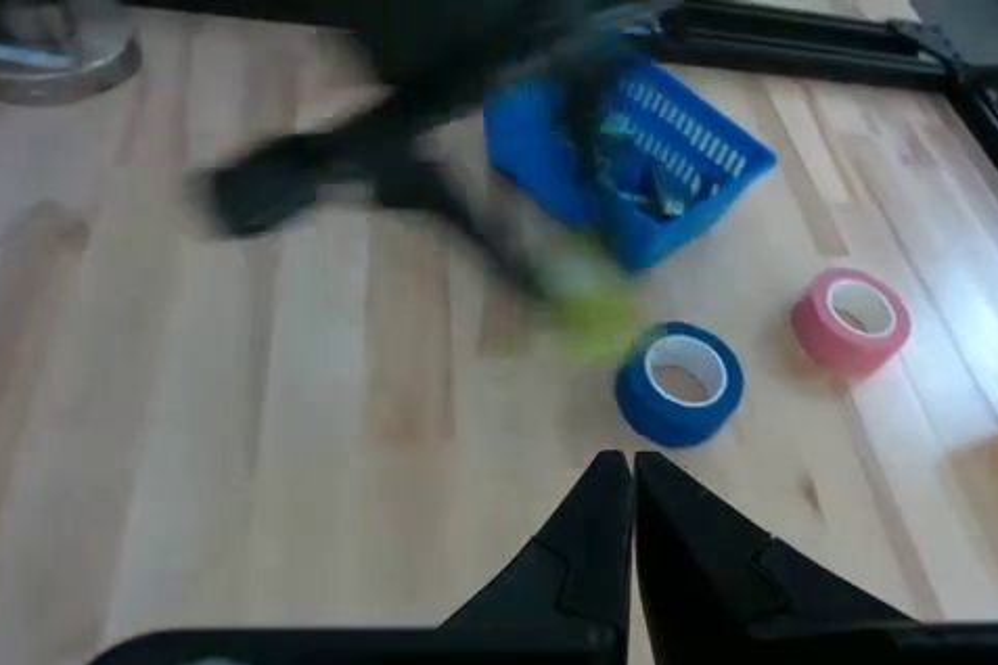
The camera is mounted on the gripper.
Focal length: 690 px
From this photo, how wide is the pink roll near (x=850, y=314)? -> Approximately 5.8cm
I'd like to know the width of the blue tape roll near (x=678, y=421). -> Approximately 5.3cm
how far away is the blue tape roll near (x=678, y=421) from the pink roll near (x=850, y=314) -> Approximately 15.4cm
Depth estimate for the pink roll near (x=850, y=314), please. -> Approximately 40.8cm
